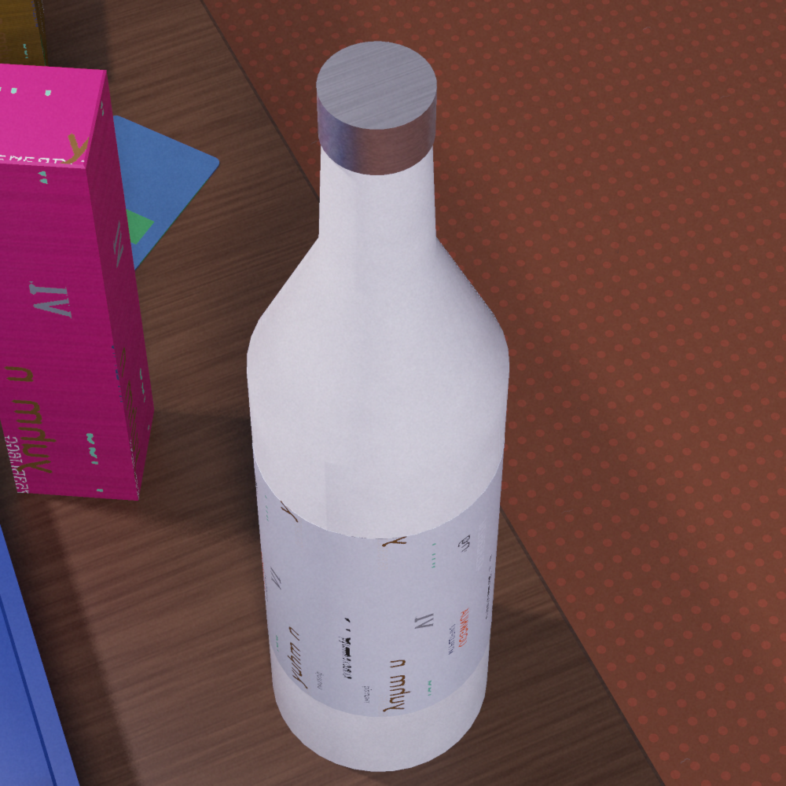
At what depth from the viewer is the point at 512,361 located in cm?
182.7

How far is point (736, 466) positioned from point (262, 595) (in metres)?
0.98

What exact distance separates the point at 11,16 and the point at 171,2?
0.334 ft

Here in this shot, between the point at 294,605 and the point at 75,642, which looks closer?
the point at 294,605

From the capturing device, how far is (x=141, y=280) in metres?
0.92

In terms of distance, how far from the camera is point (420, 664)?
74.0cm

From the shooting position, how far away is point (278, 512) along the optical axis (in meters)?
0.69

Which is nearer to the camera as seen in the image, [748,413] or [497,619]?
[497,619]

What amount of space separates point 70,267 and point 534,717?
8.89 inches

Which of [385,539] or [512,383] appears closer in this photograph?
[385,539]

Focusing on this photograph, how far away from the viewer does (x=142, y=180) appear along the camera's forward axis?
953 mm

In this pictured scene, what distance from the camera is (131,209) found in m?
0.94

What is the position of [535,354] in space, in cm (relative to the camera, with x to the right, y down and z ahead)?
(11.3, -3.1, 183.1)

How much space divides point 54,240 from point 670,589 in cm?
103.3

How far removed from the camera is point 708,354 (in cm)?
183.1

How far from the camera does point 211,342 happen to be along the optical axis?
90.5cm

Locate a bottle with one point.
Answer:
(378,441)

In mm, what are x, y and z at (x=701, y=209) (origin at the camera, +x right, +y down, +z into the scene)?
(256, -153, 1919)
